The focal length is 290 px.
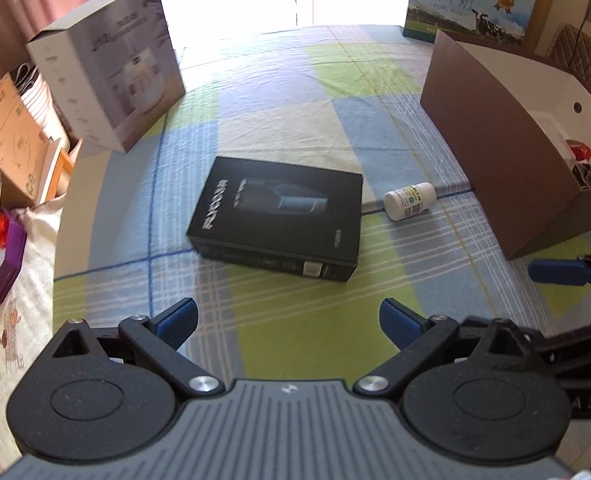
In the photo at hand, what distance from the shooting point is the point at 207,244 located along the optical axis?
0.674ft

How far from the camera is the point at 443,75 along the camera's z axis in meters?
0.265

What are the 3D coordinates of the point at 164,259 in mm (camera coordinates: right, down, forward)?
(-116, 18, 239)

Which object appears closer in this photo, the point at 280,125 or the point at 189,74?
the point at 280,125

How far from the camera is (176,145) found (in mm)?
304

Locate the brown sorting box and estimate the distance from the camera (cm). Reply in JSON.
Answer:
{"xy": [485, 147], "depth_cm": 23.5}

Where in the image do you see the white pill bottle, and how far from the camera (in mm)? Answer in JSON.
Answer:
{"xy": [410, 200], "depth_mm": 241}

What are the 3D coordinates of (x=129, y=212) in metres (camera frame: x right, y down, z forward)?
(-0.170, -0.027, 0.262)

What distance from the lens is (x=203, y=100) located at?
1.130 ft

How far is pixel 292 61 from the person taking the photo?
391 millimetres

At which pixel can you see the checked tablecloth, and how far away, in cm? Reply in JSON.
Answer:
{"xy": [314, 333], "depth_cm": 21.0}

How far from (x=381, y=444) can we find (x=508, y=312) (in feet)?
0.806

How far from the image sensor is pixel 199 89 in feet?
1.179

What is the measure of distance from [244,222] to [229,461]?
0.580ft

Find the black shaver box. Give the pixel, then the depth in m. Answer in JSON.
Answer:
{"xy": [279, 213], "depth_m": 0.208}

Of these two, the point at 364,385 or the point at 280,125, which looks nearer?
the point at 364,385

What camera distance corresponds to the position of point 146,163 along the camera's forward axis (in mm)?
293

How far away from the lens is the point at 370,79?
0.366 metres

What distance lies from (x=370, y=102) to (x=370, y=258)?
220 millimetres

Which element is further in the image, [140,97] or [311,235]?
[140,97]

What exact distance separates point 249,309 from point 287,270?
4.3 cm
